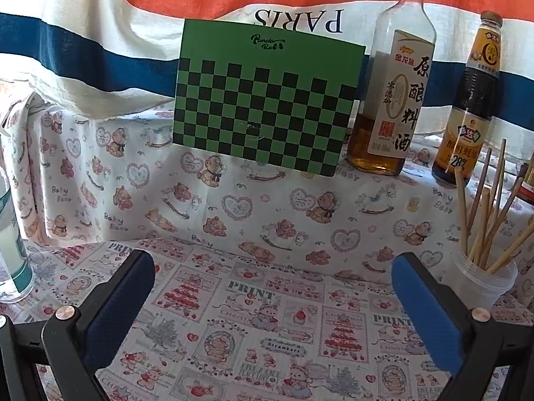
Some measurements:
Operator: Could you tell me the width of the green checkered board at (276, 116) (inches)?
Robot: approximately 3.7 in
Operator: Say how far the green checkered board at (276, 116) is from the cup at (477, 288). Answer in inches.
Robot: approximately 11.2 in
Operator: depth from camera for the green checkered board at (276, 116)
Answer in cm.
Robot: approximately 26.2 cm
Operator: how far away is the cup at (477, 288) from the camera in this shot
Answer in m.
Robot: approximately 0.223 m
